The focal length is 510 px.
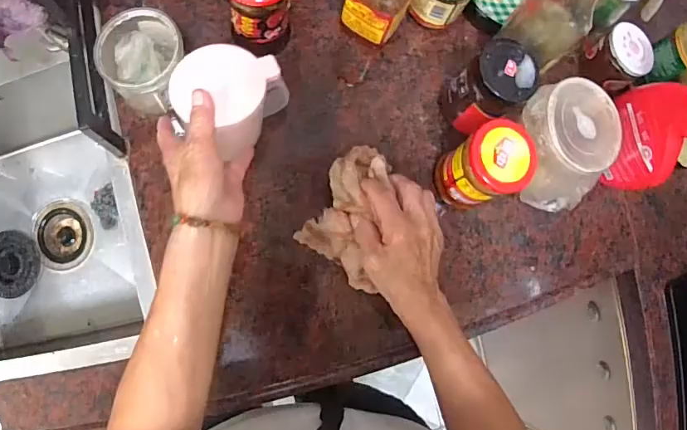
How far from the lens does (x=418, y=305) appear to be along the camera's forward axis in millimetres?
453

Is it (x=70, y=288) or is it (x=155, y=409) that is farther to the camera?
(x=70, y=288)

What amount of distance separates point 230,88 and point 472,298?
335mm

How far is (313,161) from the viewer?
0.544 meters

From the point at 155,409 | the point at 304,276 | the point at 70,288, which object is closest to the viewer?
the point at 155,409

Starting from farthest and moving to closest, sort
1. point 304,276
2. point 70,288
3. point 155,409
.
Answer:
1. point 70,288
2. point 304,276
3. point 155,409

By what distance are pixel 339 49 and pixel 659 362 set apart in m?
0.573

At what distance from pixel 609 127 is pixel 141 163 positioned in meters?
0.477

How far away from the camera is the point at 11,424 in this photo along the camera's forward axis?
45.7 cm

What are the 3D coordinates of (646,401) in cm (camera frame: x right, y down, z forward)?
(43.9, 26.2, 59.9)

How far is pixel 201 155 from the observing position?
0.390m

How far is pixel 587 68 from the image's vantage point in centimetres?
58.8

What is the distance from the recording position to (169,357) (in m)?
0.369

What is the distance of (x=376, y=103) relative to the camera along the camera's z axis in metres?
0.559

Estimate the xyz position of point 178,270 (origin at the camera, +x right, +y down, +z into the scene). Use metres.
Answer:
(-0.126, 0.043, 0.378)

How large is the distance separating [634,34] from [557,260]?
0.934 feet

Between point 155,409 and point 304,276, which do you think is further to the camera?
point 304,276

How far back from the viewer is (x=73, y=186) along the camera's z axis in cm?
70.6

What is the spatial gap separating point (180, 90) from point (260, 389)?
308mm

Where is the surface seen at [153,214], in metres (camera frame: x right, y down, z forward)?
(-0.198, 0.001, 0.511)

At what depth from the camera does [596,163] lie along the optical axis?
0.426m

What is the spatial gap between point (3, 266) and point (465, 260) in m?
0.666
